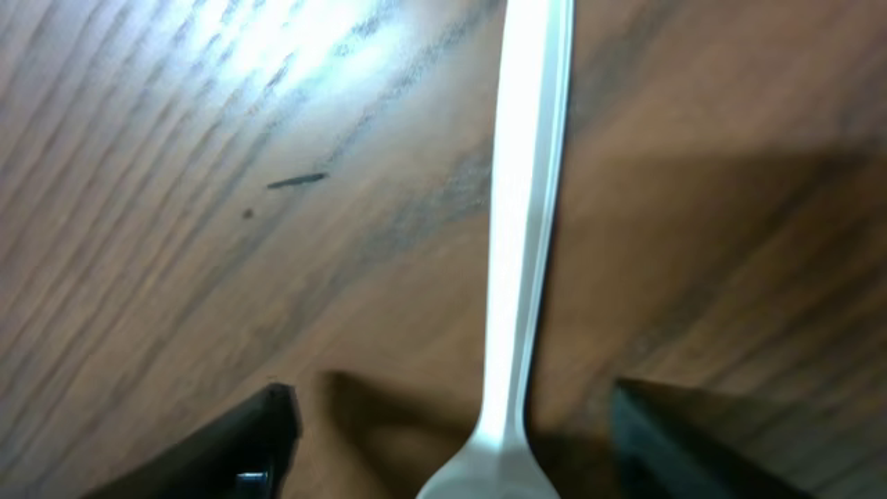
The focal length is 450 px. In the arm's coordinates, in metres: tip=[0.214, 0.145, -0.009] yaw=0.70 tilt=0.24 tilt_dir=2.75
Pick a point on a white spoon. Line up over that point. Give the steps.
White spoon: at (491, 471)
Where the gripper would land: (446, 391)
Gap right in the image ≈ 0.011 m
Gap up in the image ≈ -0.012 m
Image right, in the arm's axes = (cos(yaw), sin(yaw)) = (cos(0.70), sin(0.70)) = (0.765, 0.644)
Image up, in the arm's axes = (-sin(yaw), cos(yaw)) = (-0.644, 0.765)
Move = gap right · image right + gap up · image up = 0.011 · (0.765, 0.644) + (-0.012) · (-0.644, 0.765) = (0.016, -0.002) m
Target = tip + move = (0.214, 0.145) + (0.016, -0.002) = (0.230, 0.143) m
Length of the move = √(0.016² + (-0.002)²) = 0.016 m
Lined up already (within 0.02 m)? 0.016 < 0.02, so yes
